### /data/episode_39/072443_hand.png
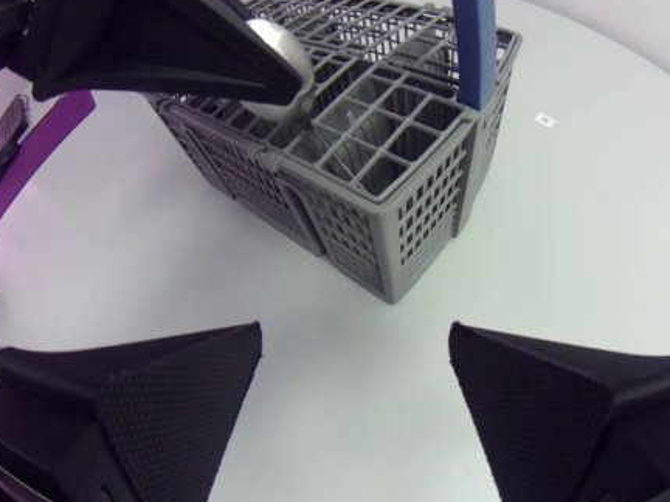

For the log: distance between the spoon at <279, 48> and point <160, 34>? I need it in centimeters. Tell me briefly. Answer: 3.9 centimetres or so.
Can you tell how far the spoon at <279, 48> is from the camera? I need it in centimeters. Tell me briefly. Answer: It's roughly 9.9 centimetres from the lens.
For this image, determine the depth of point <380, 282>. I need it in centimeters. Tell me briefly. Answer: Around 19.8 centimetres.
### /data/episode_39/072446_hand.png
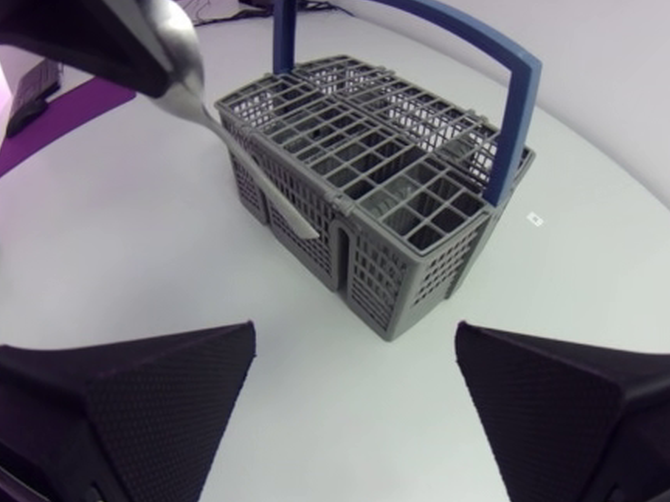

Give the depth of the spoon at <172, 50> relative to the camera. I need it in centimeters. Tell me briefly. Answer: Maybe 7.6 centimetres.
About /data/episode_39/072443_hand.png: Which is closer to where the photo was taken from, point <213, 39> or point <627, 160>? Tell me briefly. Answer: Point <213, 39>.
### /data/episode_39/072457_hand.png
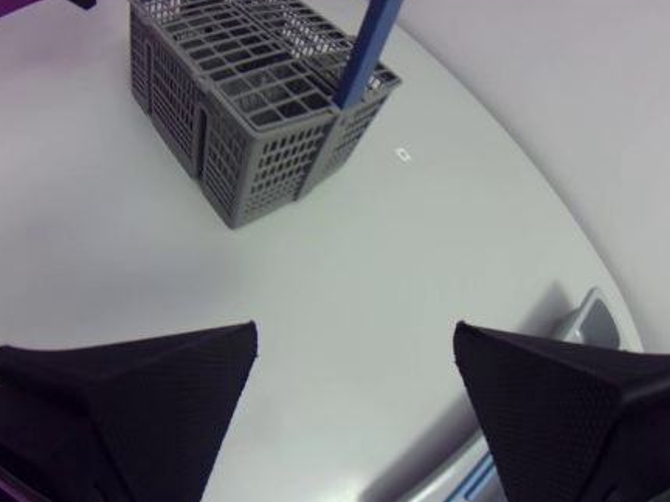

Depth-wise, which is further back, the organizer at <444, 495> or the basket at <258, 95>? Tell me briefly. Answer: Farther: the organizer
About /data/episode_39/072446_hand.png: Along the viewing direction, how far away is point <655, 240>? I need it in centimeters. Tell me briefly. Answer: The depth is 32.8 centimetres.
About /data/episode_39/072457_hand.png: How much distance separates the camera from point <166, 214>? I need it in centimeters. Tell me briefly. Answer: That's 26.9 centimetres.
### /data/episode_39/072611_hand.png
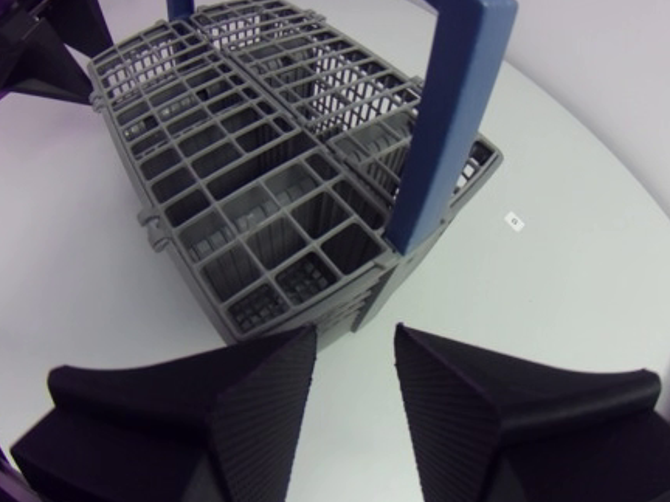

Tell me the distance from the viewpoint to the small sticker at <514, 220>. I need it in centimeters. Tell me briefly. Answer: The camera is 28.8 centimetres from the small sticker at <514, 220>.
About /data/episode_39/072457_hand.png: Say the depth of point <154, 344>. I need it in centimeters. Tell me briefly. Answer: 6.7 centimetres, roughly.
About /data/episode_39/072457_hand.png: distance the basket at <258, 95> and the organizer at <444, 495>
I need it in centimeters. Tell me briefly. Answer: roughly 33.6 centimetres
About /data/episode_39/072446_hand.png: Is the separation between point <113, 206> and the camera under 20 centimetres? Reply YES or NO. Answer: NO.
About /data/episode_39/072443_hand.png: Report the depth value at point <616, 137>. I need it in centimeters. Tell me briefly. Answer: It's roughly 24.3 centimetres from the lens.
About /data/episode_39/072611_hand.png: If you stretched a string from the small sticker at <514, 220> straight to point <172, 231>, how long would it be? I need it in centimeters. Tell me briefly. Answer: That's roughly 27.9 centimetres.
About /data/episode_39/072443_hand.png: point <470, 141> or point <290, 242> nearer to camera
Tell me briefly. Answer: Point <470, 141>, by the look of it.
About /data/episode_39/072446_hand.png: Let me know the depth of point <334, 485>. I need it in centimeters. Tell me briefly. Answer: Close to 20.3 centimetres.
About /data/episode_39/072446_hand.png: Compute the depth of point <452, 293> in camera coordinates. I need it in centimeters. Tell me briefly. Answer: It's about 28.0 centimetres away.
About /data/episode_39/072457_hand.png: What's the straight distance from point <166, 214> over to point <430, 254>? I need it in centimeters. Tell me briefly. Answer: Looks like 25.0 centimetres.
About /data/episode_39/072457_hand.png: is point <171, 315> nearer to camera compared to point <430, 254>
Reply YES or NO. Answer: YES.
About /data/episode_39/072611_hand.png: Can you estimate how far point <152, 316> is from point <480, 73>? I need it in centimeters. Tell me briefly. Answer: Around 23.6 centimetres, point to point.
